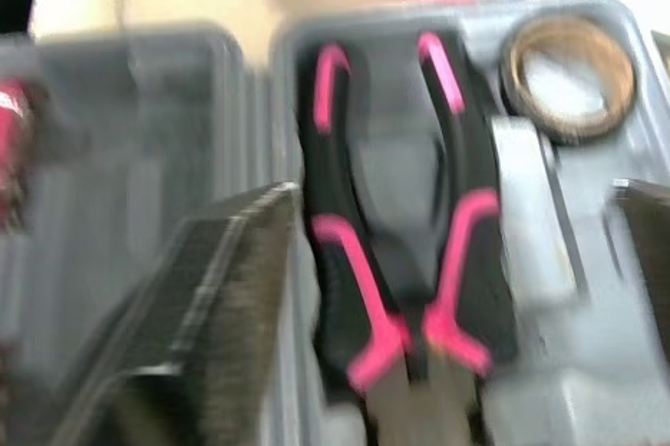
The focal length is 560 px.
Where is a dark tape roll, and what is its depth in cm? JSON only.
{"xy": [565, 38], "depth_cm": 17.8}
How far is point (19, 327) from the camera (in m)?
0.15
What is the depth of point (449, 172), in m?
0.15
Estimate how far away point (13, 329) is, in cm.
14.5
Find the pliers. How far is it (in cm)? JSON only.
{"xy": [466, 323], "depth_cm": 13.1}
